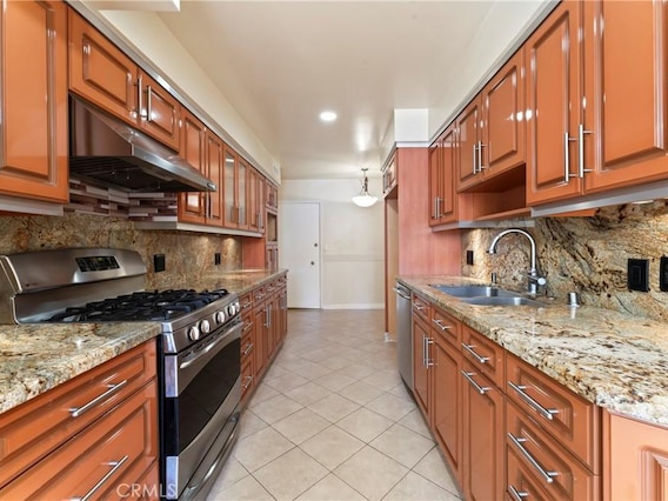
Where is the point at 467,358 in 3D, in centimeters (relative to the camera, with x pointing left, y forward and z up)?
(-60, 134, -48)

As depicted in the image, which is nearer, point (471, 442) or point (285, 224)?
point (471, 442)

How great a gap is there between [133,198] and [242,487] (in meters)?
1.84

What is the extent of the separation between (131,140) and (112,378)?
988 mm

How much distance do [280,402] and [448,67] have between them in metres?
2.96

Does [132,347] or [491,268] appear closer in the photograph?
[132,347]

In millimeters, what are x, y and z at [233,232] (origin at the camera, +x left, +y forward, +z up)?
(1000, 3147, 182)

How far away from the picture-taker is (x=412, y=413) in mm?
2284

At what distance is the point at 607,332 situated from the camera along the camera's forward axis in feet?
3.18

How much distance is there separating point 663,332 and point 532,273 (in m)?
0.84

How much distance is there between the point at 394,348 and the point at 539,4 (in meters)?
3.31

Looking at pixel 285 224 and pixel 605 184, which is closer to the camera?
pixel 605 184

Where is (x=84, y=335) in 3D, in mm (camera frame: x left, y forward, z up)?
(871, 1124, -299)

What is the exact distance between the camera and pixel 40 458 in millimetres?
806

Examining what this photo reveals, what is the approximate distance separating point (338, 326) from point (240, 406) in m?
2.76

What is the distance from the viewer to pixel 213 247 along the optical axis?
3.42 metres

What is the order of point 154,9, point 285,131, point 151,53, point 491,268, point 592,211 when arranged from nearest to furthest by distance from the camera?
point 592,211 → point 154,9 → point 151,53 → point 491,268 → point 285,131

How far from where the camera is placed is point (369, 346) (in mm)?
3811

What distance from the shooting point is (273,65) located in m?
2.35

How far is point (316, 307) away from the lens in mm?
6064

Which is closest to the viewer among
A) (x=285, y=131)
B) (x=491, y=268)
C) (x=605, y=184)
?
(x=605, y=184)

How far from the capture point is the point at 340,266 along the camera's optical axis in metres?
6.05

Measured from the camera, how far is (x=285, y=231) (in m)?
6.08
